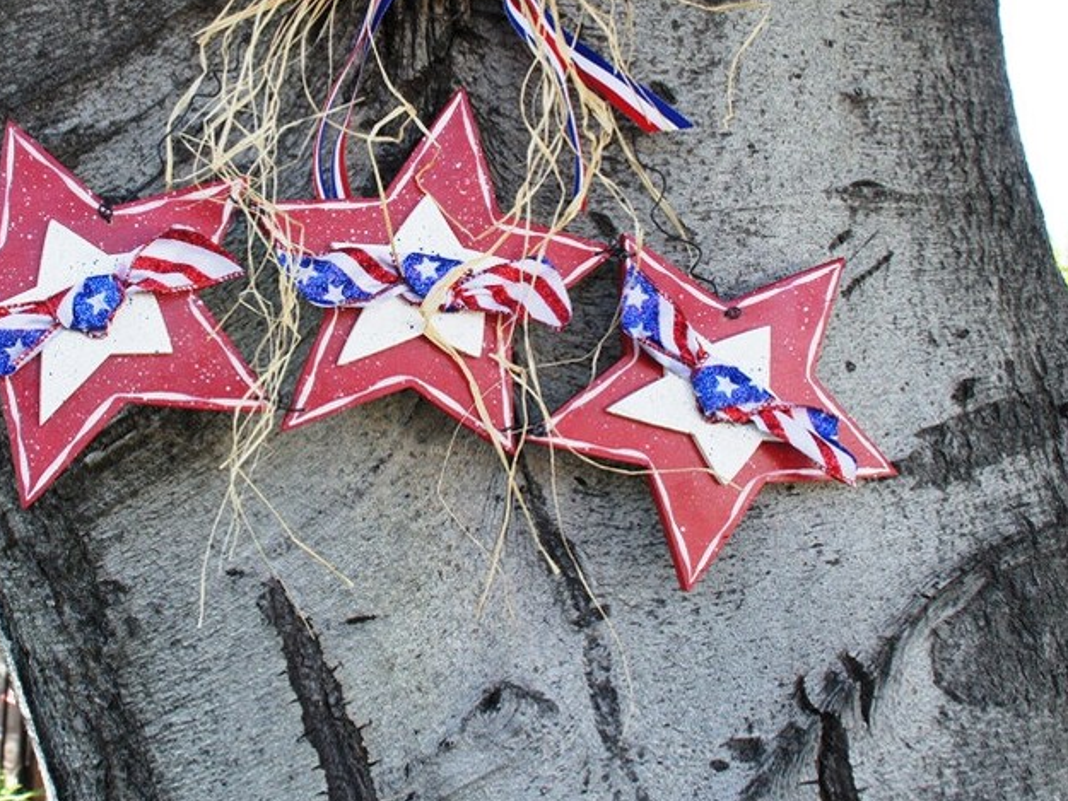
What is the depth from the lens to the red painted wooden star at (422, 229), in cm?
112.6
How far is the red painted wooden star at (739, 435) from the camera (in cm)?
115.6
